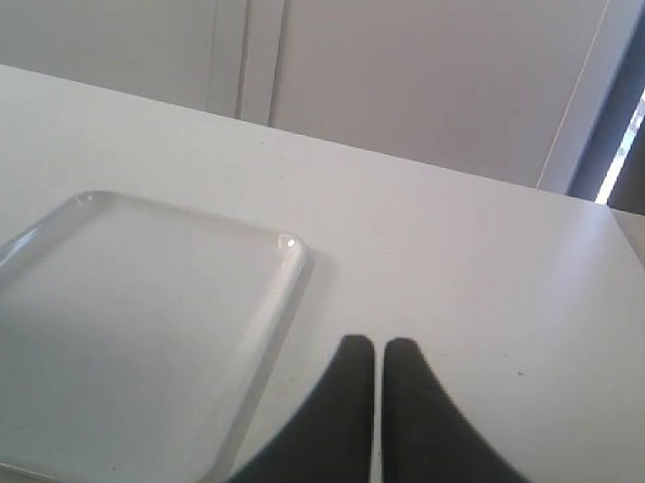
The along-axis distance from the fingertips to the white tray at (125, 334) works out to 23.7 cm.
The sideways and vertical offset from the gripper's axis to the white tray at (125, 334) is 15.8 cm to the left and 13.0 cm down.
